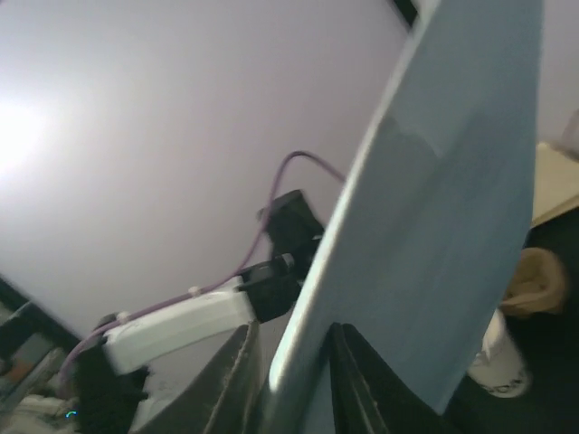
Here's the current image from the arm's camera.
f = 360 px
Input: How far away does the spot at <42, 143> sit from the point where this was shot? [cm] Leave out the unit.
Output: 71.9
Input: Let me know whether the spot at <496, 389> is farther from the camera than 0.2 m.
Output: yes
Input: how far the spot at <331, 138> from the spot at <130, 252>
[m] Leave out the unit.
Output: 0.522
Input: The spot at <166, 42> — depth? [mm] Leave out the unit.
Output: 708
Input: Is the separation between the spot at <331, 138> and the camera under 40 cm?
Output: no
